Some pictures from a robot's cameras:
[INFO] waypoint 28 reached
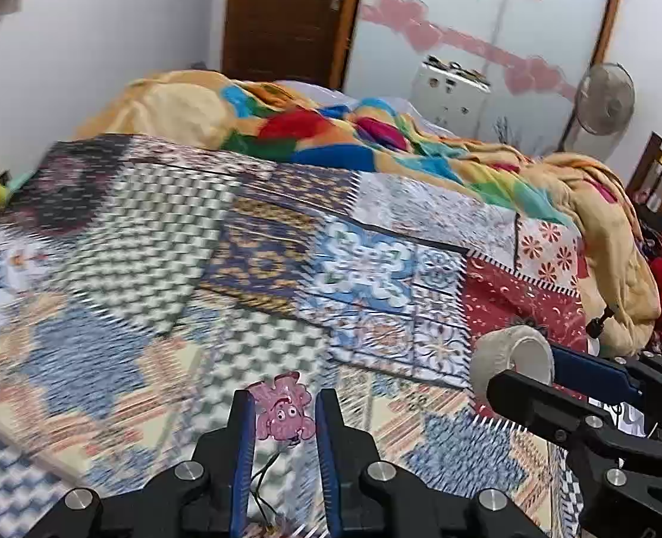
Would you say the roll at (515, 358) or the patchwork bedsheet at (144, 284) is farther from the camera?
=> the patchwork bedsheet
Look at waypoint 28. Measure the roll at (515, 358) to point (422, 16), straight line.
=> 211.9 cm
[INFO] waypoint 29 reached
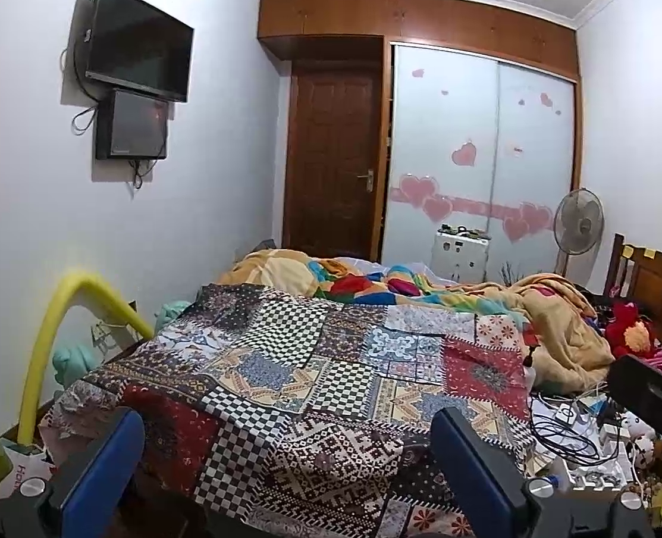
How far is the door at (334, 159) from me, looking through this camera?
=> 319.9 cm
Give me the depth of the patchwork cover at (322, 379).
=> 75.1 cm
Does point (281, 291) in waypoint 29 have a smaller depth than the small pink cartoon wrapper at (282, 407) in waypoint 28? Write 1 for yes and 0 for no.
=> 0
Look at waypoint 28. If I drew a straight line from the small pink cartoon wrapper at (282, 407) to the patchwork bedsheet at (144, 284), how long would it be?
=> 34.0 cm
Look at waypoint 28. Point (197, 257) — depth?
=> 42.7 cm
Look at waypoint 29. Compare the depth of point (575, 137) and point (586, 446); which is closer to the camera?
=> point (586, 446)
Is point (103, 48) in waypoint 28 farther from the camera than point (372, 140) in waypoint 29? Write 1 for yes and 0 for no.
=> 0
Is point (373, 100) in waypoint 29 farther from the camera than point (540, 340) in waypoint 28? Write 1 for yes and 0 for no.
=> 1
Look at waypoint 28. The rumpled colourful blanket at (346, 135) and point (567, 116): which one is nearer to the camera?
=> the rumpled colourful blanket at (346, 135)
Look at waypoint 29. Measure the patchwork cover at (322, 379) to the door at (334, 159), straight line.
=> 273.8 cm
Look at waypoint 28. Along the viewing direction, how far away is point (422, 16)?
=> 162.8 cm
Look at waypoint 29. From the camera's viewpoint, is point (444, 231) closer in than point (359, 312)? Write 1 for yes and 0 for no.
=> 0
